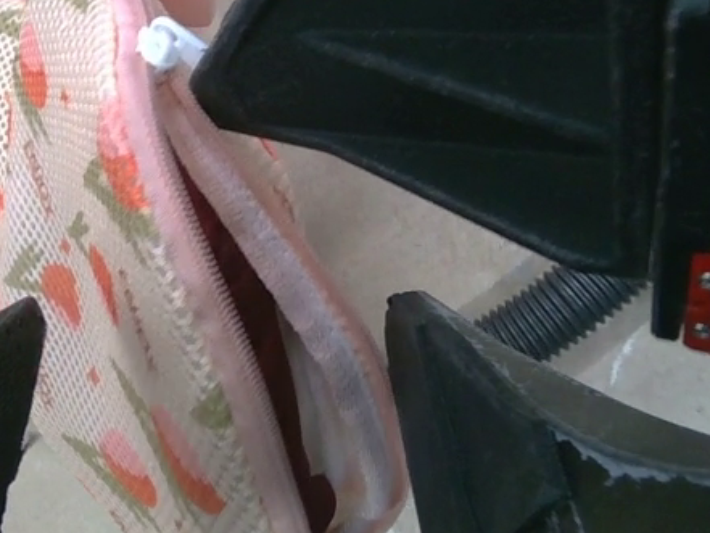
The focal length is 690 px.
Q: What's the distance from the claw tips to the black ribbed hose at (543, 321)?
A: Approximately 12.8 centimetres.
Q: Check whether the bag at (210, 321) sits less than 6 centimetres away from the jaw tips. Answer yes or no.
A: Yes.
